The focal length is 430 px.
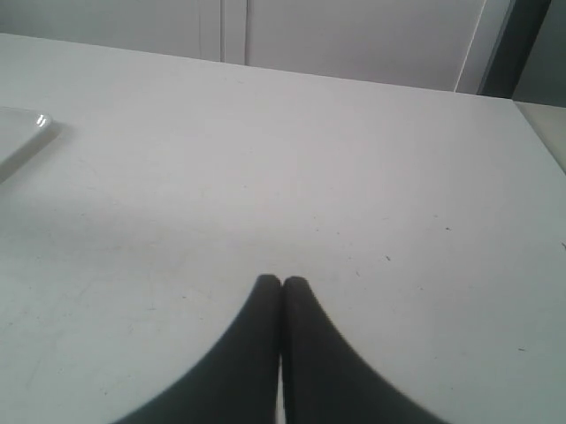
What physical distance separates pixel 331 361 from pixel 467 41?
3.606ft

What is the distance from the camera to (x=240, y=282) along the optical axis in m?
0.34

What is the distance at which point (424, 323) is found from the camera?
32.0 cm

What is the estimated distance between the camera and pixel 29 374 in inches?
10.47

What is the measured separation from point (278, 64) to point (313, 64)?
89mm

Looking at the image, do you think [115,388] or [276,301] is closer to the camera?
[276,301]

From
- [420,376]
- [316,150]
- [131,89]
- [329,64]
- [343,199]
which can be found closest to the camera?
[420,376]

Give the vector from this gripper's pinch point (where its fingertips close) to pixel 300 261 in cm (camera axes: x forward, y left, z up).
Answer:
(24.1, -1.6, -2.5)

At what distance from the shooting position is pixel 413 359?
0.29 metres

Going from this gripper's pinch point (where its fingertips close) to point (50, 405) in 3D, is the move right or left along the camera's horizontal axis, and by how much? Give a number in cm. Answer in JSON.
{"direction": "left", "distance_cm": 13.2}

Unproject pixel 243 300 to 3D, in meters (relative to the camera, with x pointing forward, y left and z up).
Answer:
(0.323, 0.028, -0.080)

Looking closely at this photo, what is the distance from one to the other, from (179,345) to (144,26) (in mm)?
990

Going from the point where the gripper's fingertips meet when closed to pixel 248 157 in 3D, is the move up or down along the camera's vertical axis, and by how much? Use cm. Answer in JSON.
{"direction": "up", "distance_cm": 7.1}

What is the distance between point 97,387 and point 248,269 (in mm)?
131

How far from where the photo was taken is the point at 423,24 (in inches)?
39.71

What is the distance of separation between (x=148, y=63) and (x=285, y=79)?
0.707 feet

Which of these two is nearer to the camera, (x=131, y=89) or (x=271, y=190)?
(x=271, y=190)

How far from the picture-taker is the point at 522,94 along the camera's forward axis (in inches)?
38.96

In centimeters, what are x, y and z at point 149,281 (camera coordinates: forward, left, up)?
(33.1, 10.0, -6.7)

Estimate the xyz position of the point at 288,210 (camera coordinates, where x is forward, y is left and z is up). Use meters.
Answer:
(0.413, -0.007, -0.017)

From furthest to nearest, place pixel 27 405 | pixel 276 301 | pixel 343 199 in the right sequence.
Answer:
pixel 343 199
pixel 27 405
pixel 276 301

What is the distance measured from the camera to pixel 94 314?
11.96 inches

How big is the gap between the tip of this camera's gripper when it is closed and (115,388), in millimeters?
194

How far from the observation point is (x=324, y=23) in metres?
1.03

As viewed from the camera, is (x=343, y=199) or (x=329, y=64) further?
(x=329, y=64)

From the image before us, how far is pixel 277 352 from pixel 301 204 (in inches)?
13.04

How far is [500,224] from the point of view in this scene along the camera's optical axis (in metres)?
0.42
